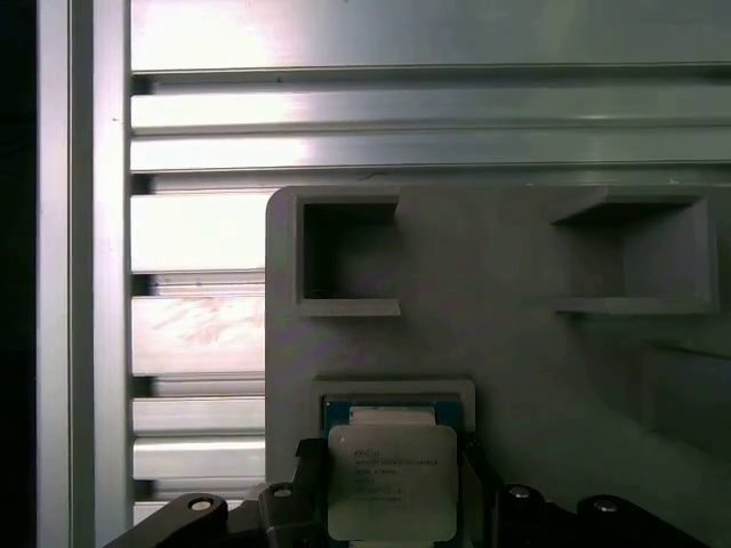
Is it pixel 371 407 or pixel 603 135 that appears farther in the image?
pixel 603 135

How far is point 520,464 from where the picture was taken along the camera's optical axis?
0.169 m

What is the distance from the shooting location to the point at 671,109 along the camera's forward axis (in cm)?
18.0

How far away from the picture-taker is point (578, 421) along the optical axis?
0.169m

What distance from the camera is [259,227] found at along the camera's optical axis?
178mm

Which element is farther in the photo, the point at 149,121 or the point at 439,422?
the point at 149,121

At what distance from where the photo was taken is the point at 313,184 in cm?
18.0

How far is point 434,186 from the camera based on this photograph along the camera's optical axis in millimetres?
172

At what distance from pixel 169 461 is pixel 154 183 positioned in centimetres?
11.0

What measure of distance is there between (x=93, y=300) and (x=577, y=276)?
0.187 metres

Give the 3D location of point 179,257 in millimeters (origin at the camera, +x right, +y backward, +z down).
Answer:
(-72, -177, -8)

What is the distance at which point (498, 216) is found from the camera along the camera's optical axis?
6.74 inches

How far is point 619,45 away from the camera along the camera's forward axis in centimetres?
18.0

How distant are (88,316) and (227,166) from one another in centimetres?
8.1

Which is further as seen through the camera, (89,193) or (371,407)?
(89,193)

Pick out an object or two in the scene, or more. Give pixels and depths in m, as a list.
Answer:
- cpu [391, 480]: 0.146 m

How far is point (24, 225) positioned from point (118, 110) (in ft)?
0.195

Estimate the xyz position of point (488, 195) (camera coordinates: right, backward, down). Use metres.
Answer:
(0.047, -0.172, -0.031)
